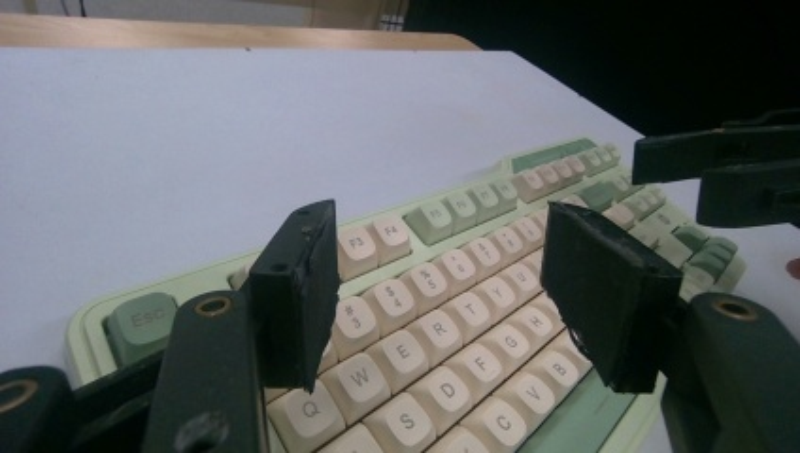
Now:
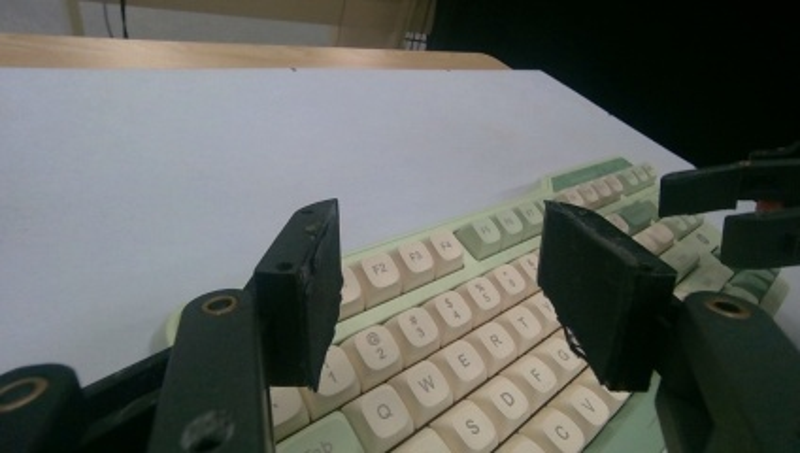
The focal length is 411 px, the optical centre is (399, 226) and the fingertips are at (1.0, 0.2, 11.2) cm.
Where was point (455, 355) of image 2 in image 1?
[431, 324]
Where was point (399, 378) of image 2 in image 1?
[375, 347]
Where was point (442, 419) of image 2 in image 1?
[418, 385]
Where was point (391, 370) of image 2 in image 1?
[367, 340]
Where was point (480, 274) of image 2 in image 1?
[456, 247]
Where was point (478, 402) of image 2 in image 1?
[453, 368]
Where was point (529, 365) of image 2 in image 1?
[503, 332]
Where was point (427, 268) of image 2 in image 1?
[403, 242]
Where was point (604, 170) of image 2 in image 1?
[567, 151]
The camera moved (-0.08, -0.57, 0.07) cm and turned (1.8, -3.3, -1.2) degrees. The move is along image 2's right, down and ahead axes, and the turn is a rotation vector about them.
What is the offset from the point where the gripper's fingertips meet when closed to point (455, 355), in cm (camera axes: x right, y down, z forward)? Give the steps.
Match in image 1: (431, 324)
Lens distortion: small
With the camera's turn undone = (431, 324) rotated by (-1.8, 3.3, 1.2) degrees = (453, 339)
Shift in y = 339 - 355 = -16 px
Pixels from centre = 339 - 226 = 113 px
Depth = (focal length × move down - pixels from centre × move ahead) / shift = (411 × (-0.57) - 113 × 0.07) / (-16) = (-234.27 - 7.91) / (-16) = -242.18 / (-16) = 15.1 cm
Right of the camera = (x - centre x) × depth / focal length = (455 - 399) × 15.1 / 411 = 2.1 cm
Down from the camera = (y - centre y) × depth / focal length = (355 - 226) × 15.1 / 411 = 4.7 cm
From the fingertips = (right, down, depth) - fingertips = (2.1, 4.7, 15.1) - (1.0, 0.2, 11.2) = (1.1, 4.5, 3.9) cm
Would the fingertips close on that exact spot? no
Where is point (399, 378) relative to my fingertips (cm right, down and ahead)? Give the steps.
Match in image 1: (375, 347)
Lens distortion: small
With the camera's turn undone = (375, 347) rotated by (-1.8, 3.3, 1.2) degrees = (396, 361)
Shift in y = 361 - 378 = -17 px
Pixels from centre = 361 - 226 = 135 px
Depth = (focal length × move down - pixels from centre × move ahead) / shift = (411 × (-0.57) - 135 × 0.07) / (-17) = (-234.27 - 9.45) / (-17) = -243.72 / (-17) = 14.3 cm
Right of the camera = (x - centre x) × depth / focal length = (399 - 399) × 14.3 / 411 = 0.0 cm
Down from the camera = (y - centre y) × depth / focal length = (378 - 226) × 14.3 / 411 = 5.3 cm
From the fingertips = (right, down, depth) - fingertips = (0.0, 5.3, 14.3) - (1.0, 0.2, 11.2) = (-1.0, 5.1, 3.1) cm
Would the fingertips close on that exact spot? no
